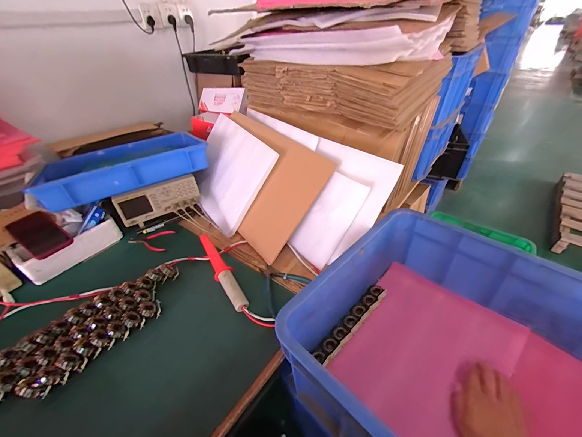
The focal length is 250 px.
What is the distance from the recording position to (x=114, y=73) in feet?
3.27

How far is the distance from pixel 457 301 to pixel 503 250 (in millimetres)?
169

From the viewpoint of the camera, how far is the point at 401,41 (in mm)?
420

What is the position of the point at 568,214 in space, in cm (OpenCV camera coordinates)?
(175.4, -2.7, 159.5)

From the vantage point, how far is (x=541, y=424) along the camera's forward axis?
1.412ft

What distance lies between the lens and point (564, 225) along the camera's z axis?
1.52 m

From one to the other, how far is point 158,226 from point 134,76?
772 mm

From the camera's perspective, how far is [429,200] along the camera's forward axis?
60.64 inches

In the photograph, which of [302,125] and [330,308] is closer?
[330,308]

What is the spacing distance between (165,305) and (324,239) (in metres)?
0.38

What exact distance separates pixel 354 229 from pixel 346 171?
5.35 inches

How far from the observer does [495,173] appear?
2.26 meters

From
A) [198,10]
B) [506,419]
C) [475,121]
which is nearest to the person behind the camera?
[506,419]

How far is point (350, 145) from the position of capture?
649mm

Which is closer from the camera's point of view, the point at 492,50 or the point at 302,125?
the point at 302,125

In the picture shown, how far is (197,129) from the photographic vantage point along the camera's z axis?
104.4 centimetres

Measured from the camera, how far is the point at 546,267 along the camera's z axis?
434mm

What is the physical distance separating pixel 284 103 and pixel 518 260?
0.63 m

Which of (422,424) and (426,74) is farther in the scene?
(426,74)

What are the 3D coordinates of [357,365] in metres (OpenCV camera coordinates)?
(0.132, 0.291, 0.499)

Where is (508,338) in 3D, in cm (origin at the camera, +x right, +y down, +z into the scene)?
(43.0, 23.7, 49.8)

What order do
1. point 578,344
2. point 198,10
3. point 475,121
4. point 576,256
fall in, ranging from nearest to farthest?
point 578,344
point 198,10
point 576,256
point 475,121

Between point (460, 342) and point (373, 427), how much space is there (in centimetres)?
34.0
